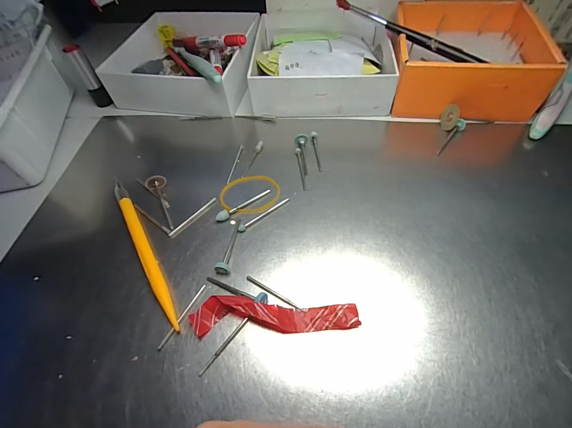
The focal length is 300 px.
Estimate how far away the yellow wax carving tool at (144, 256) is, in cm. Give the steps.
Opposite edges: (115, 181), (178, 331)
Real size parallel to the image plane ≈ 11.4 cm
Size in pixels = √((178 − 115)² + (331 − 181)²) = 163 px
Distance from the camera = focal length × real size ÷ size in pixels = 300 × 11.4 ÷ 163 = 21.0 cm
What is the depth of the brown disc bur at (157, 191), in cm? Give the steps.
Opposite edges: (145, 179), (173, 228)
Real size parallel to the image plane ≈ 4.4 cm
Size in pixels = √((173 − 145)² + (228 − 179)²) = 56 px
Distance from the camera = focal length × real size ÷ size in pixels = 300 × 4.4 ÷ 56 = 23.6 cm
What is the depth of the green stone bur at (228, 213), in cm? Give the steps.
Opposite edges: (215, 219), (270, 192)
Real size parallel to the image plane ≈ 4.7 cm
Size in pixels = √((270 − 215)² + (219 − 192)²) = 61 px
Distance from the camera = focal length × real size ÷ size in pixels = 300 × 4.7 ÷ 61 = 23.1 cm
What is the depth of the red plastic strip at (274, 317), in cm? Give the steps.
Opposite edges: (188, 317), (358, 310)
Real size parallel to the image plane ≈ 9.8 cm
Size in pixels = √((358 − 188)² + (317 − 310)²) = 170 px
Distance from the camera = focal length × real size ÷ size in pixels = 300 × 9.8 ÷ 170 = 17.3 cm
